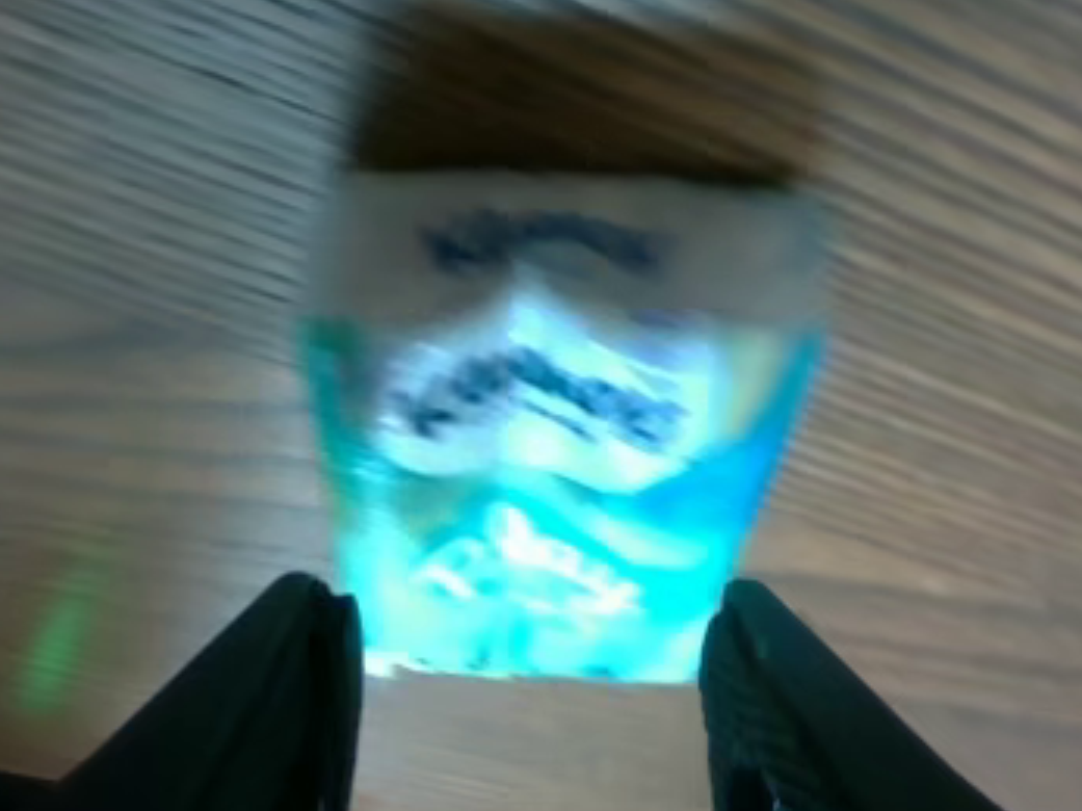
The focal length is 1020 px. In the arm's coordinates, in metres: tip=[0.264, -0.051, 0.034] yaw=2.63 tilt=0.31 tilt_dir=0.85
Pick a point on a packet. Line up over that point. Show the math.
Packet: pixel (559, 335)
Where the gripper would land: (511, 510)
Gap right in the picture ≈ 0.003 m
Gap up in the picture ≈ 0.023 m
Picture right, in the arm's axes = (cos(yaw), sin(yaw)) = (cos(2.63), sin(2.63)) = (-0.872, 0.490)
Picture up, in the arm's axes = (-sin(yaw), cos(yaw)) = (-0.490, -0.872)
Move = gap right × picture right + gap up × picture up = 0.003 × (-0.872, 0.490) + 0.023 × (-0.490, -0.872) = (-0.014, -0.019) m
Goal = tip + move = (0.264, -0.051) + (-0.014, -0.019) = (0.250, -0.070) m
Distance to move = √((-0.014)² + (-0.019)²) = 0.024 m
Lined up already (within 0.02 m)? 0.024 ≥ 0.02, so no
